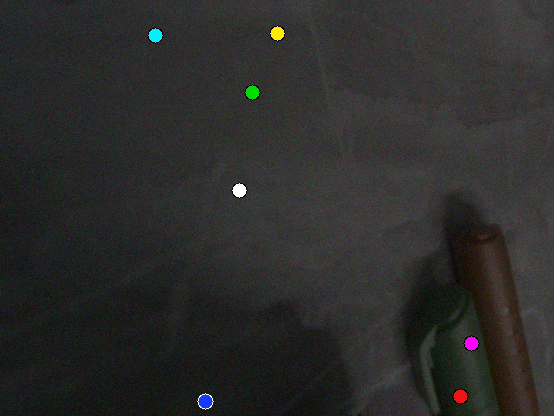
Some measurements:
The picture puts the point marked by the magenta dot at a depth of ten centimetres.
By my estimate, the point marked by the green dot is eight centimetres from the camera.
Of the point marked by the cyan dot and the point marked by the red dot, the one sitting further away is the point marked by the red dot.
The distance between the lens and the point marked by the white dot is eight centimetres.
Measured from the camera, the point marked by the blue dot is nine centimetres away.
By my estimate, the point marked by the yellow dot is eight centimetres from the camera.
